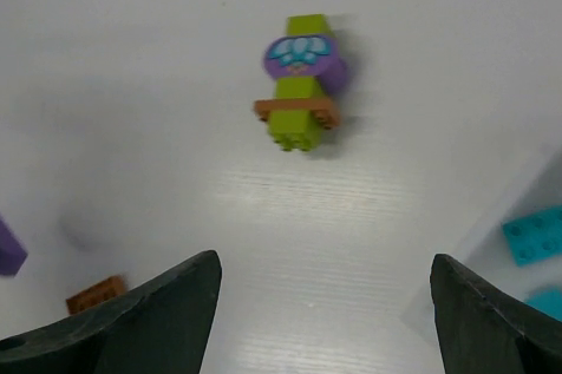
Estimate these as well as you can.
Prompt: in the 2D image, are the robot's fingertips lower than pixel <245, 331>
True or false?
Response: False.

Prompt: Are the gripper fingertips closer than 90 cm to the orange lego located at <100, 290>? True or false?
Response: True.

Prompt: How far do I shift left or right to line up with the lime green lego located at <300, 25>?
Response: Left 2.9 cm.

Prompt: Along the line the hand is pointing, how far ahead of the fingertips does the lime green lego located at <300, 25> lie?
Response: 26.7 cm.

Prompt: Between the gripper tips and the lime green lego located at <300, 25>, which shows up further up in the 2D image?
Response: The lime green lego located at <300, 25>.

